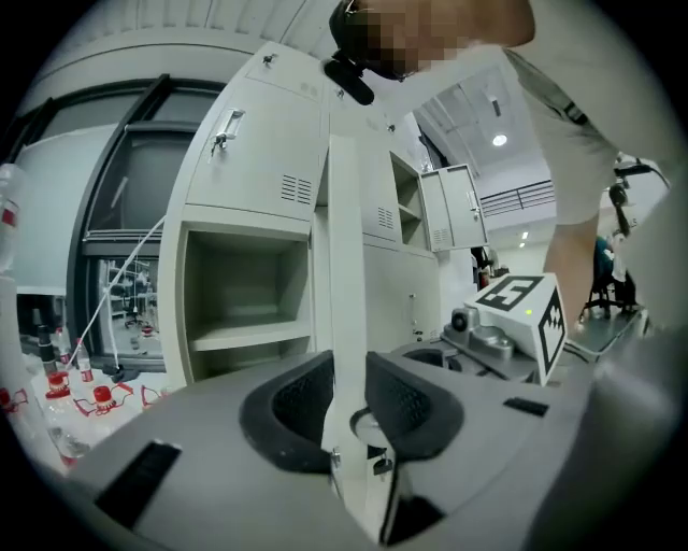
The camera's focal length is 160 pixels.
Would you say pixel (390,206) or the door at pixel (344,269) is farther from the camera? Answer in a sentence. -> Of pixel (390,206) and the door at pixel (344,269), the one farther from the camera is pixel (390,206).
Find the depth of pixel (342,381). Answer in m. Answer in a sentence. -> In this image, the depth of pixel (342,381) is roughly 0.100 m.
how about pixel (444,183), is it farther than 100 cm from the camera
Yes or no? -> no
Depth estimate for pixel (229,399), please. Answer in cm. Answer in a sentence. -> The z-distance from the camera to pixel (229,399) is 4.7 cm.
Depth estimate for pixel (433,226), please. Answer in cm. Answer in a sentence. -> Pixel (433,226) lies at roughly 69.8 cm from the camera.
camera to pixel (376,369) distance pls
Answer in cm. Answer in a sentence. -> Along the camera's viewing axis, pixel (376,369) is 9.2 cm out.
